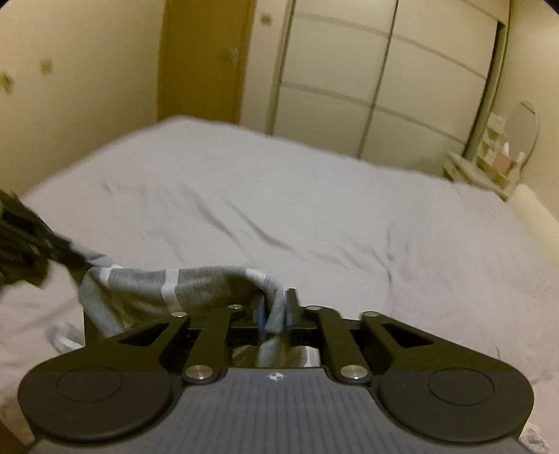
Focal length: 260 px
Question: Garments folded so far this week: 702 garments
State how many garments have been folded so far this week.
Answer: 702 garments

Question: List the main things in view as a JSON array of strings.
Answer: ["black gripper", "grey cloth", "white bedding", "cream wardrobe"]

Question: What's the distance from my viewpoint to the white wardrobe at (367, 87)?
Answer: ~161.9 centimeters

Question: Camera distance of point (470, 295)?
Answer: ~41.6 centimeters

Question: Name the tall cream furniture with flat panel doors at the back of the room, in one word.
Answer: Wardrobe

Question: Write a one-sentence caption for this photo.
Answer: A black gripper reaches over a pale bed with a bunched piece of grey cloth in front of it.

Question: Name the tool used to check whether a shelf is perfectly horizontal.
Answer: A spirit level

